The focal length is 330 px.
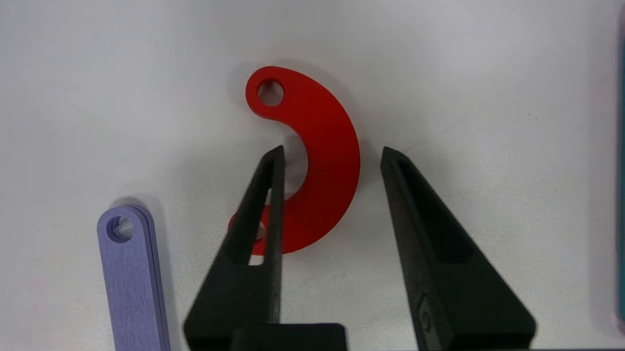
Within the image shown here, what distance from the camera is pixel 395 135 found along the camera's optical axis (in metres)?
0.127

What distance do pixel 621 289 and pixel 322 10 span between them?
0.158 metres

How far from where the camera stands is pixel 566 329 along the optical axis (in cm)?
13.2

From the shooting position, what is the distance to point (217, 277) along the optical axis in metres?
0.074

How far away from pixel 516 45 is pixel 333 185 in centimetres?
8.6

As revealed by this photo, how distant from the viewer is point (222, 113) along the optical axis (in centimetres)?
12.7

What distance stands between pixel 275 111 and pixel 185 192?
0.157 feet

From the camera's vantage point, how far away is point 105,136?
0.419 ft

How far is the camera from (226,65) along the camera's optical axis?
0.412 feet

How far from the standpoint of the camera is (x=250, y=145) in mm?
128

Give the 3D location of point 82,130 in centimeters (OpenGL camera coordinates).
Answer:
(-8.9, 1.7, -12.8)

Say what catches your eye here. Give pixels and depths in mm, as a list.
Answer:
- purple bar (132,285): 125 mm
- red curve (317,166): 122 mm

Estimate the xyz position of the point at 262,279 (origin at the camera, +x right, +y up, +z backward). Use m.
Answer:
(-0.011, -0.023, -0.074)

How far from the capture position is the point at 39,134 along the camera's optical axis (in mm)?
128

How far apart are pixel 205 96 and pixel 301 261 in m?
0.074
